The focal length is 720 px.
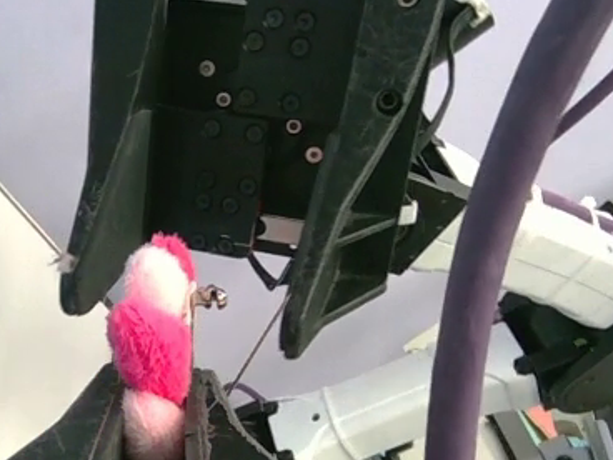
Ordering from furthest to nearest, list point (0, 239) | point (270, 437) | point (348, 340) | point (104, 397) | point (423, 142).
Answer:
point (348, 340) → point (0, 239) → point (270, 437) → point (423, 142) → point (104, 397)

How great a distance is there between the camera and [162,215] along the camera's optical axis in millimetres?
255

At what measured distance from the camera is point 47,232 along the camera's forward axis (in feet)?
2.583

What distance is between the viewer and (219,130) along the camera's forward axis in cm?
24.7

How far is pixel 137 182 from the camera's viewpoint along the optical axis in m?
0.227

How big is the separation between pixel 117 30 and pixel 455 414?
161 mm

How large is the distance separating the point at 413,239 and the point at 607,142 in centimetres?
59.6

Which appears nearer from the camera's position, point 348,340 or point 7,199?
point 7,199

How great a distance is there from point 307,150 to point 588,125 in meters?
0.683

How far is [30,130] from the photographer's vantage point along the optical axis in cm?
72.8

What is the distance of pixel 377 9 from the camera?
22.2 centimetres

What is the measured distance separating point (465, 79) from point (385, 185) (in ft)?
1.807

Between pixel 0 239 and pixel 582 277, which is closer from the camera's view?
pixel 582 277

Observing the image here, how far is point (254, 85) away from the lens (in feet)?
0.802

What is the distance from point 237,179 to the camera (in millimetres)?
251

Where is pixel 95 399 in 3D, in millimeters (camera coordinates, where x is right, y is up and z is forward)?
(-35, -28, 114)

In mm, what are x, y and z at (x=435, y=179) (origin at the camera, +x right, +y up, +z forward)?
(61, 24, 372)

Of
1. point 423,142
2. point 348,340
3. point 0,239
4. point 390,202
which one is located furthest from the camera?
point 348,340

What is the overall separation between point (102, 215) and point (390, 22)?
0.100 metres

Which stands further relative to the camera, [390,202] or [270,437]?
[270,437]

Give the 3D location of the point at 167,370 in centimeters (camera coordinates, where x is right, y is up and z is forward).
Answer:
(-2.2, -2.2, 11.1)

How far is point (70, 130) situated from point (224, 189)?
53.6 cm

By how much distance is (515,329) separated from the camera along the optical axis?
547 millimetres
